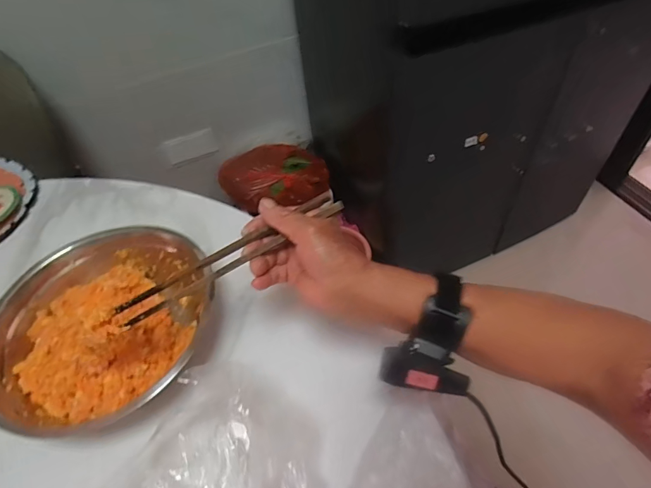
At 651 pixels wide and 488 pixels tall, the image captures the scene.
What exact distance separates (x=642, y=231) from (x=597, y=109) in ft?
1.937

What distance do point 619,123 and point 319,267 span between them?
1352mm

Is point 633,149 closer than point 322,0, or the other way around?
point 322,0

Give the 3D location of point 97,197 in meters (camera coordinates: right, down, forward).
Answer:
(-0.354, -0.072, 0.650)

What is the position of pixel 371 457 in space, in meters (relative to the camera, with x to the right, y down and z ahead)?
(0.043, 0.197, 0.371)

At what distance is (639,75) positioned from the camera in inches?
42.05

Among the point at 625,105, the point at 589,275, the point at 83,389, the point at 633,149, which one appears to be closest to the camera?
the point at 83,389

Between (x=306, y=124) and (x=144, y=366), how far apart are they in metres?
1.195

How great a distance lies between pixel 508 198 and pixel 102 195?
107.4 centimetres

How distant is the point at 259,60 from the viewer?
54.57 inches

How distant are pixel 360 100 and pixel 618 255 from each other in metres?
1.160

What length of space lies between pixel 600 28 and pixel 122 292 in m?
1.113

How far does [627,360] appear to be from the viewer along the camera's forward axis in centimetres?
25.7

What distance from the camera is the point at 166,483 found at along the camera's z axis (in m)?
0.387

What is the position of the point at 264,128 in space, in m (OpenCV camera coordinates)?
(-0.225, -0.430, 1.514)

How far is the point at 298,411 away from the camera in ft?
1.373

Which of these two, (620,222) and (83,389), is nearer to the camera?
(83,389)

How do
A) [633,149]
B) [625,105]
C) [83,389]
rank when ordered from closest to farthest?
[83,389] < [625,105] < [633,149]

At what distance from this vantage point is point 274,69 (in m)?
1.394

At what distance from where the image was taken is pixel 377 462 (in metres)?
0.368

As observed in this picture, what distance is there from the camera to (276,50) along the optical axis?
1357 millimetres

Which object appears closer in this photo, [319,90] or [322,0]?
[322,0]

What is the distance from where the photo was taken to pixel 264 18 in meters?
1.303
